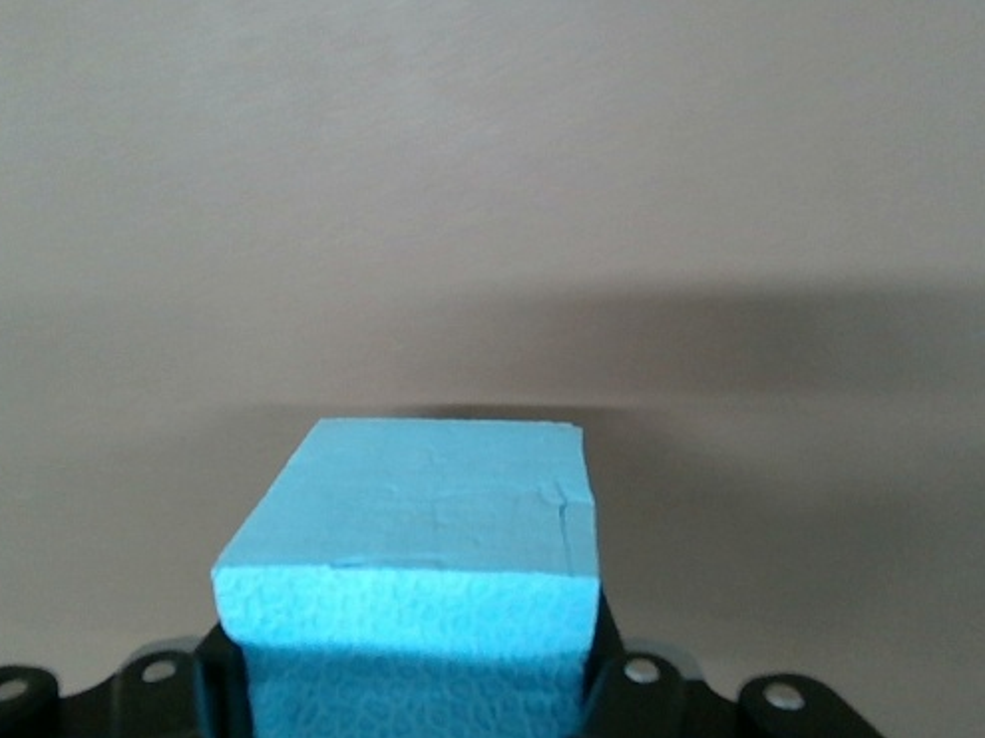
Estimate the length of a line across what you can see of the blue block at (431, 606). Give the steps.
Real size ≈ 6.0 cm
Opposite edges: (217, 606), (595, 606)
Apparent size = 595 - 217 = 378 px
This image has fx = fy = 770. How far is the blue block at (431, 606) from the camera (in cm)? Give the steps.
Distance from the camera = focal length × real size / apparent size = 770 × 6.0 / 378 = 12.2 cm
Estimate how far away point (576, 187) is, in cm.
21.0
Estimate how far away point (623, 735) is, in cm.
9.7
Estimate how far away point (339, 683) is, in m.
0.124
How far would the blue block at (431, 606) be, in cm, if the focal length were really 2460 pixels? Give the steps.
Distance from the camera = focal length × real size / apparent size = 2460 × 6.0 / 378 = 39.0 cm
